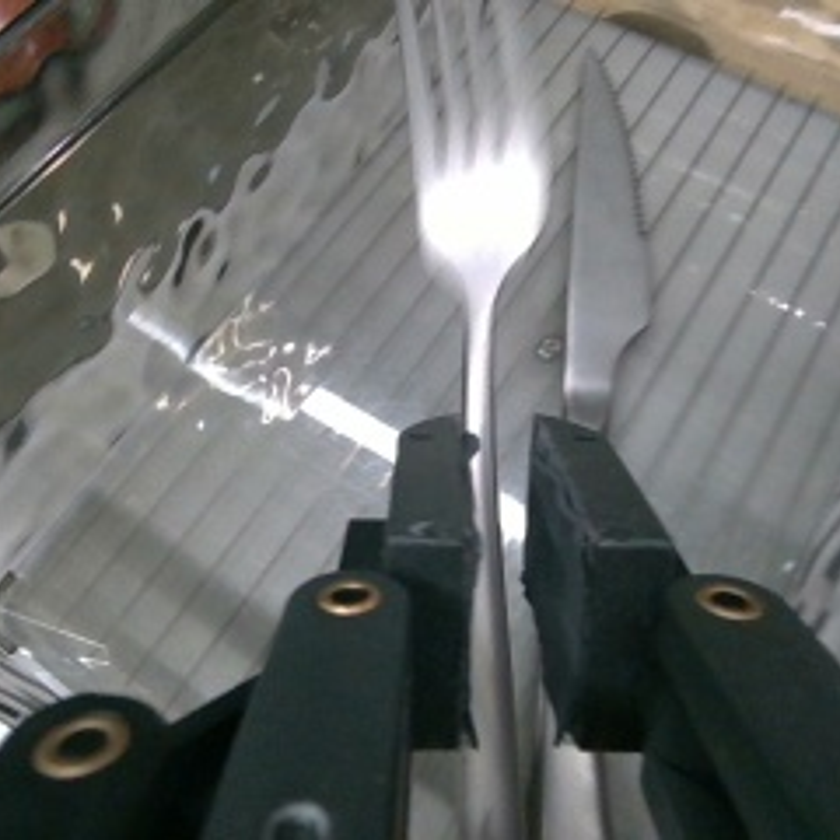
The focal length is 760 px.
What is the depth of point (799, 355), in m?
0.190
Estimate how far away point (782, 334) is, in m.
0.193
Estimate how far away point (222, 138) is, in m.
0.158
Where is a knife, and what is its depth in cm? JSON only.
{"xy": [607, 306], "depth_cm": 19.1}
